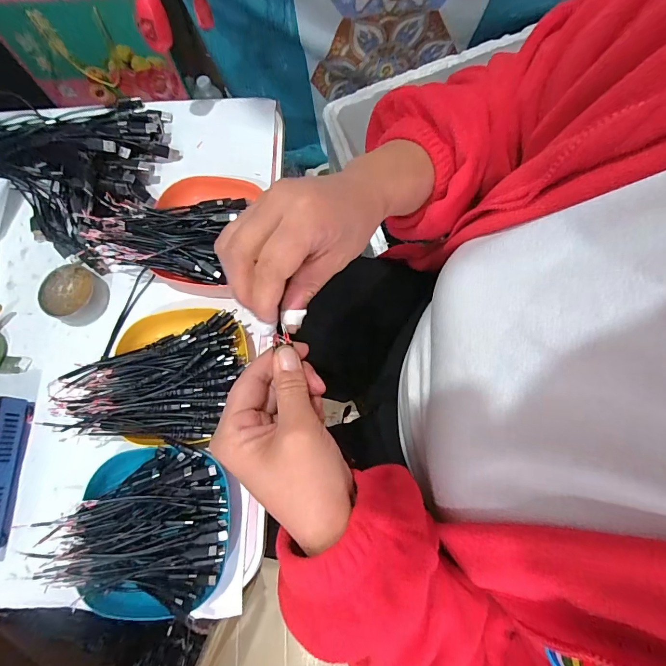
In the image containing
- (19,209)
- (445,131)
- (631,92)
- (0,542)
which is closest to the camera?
(631,92)

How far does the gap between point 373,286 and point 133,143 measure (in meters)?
0.350

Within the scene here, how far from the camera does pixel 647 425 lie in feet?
0.545

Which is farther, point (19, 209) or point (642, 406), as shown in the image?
point (19, 209)

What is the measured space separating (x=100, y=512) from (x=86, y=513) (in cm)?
1.2

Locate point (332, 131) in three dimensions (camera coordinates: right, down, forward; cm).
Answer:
(0.0, -35.4, 66.7)

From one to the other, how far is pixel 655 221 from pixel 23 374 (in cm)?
55.6

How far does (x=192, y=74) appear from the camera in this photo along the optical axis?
891mm

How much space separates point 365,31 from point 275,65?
171mm

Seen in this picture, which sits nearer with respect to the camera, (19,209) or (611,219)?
(611,219)

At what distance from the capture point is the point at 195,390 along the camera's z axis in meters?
0.372

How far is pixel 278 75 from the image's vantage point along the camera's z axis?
2.395 ft

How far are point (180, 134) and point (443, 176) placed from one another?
0.380 m

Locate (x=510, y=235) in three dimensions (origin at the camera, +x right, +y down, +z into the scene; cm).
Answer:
(11.7, -6.4, 25.1)

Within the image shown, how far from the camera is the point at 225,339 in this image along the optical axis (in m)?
0.390

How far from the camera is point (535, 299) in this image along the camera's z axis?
231mm

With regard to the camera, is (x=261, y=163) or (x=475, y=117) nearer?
(x=475, y=117)

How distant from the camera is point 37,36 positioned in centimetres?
71.8

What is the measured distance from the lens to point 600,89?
0.211 metres

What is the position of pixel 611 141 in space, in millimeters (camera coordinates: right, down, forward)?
(140, -96, 191)

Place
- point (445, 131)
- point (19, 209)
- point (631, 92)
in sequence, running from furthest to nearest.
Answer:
point (19, 209) > point (445, 131) > point (631, 92)

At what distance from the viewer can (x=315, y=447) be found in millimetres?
206

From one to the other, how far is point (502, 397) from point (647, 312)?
0.088 m
